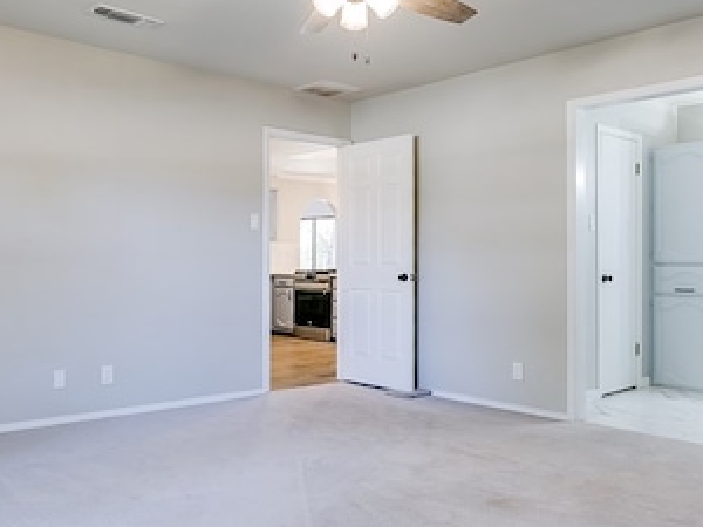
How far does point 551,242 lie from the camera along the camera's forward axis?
189 inches

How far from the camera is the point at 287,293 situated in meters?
9.91

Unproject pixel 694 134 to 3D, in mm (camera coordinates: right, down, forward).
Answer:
(3100, -1167, 6241)

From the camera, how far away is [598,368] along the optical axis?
537cm

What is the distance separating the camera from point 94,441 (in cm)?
402

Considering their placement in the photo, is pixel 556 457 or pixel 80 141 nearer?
pixel 556 457

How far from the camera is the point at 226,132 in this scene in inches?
211

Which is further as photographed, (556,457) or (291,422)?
(291,422)

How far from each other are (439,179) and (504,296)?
1120 millimetres

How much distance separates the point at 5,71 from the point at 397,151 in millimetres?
3001

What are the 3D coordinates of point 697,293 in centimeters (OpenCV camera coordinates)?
(288, 26, 577)

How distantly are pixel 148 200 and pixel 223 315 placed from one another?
1.07 m

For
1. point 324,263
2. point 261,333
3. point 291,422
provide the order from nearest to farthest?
point 291,422, point 261,333, point 324,263

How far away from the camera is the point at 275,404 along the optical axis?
5137 millimetres

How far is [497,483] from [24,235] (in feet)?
10.7

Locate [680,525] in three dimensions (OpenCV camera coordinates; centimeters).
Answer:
(135, 108, 284)

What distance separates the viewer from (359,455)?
3811mm

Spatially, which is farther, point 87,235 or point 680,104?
point 680,104

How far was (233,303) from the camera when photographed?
5400 mm

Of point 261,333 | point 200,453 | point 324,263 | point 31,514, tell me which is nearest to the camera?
point 31,514

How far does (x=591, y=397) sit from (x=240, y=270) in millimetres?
2958

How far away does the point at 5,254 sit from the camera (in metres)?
4.27

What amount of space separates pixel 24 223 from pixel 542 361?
3640mm
